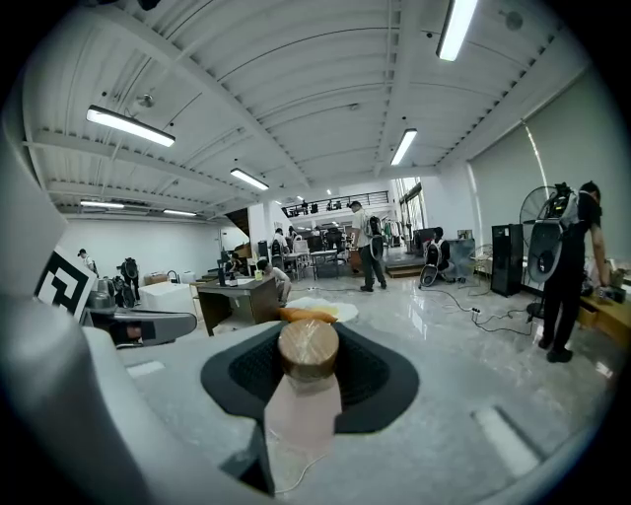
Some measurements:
| range to the spot at pixel x=299, y=151 | 2.6 metres |
| camera-to-spot at pixel x=315, y=151 distance | 2.6 metres |
| the spot at pixel x=255, y=282 distance from viewpoint | 1.4 metres |
